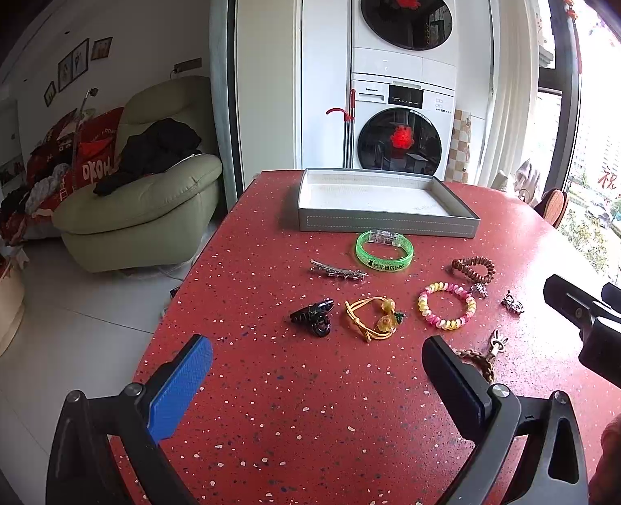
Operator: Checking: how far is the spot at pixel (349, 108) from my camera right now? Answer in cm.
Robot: 103.5cm from the camera.
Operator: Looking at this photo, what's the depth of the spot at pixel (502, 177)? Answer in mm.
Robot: Approximately 818mm.
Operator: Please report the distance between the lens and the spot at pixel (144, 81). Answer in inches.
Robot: About 55.6in.
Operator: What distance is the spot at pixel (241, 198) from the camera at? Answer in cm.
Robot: 46.8cm from the camera.
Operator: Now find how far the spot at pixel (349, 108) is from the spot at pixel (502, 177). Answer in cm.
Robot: ~76.8cm
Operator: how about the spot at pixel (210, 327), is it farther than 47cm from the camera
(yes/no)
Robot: no
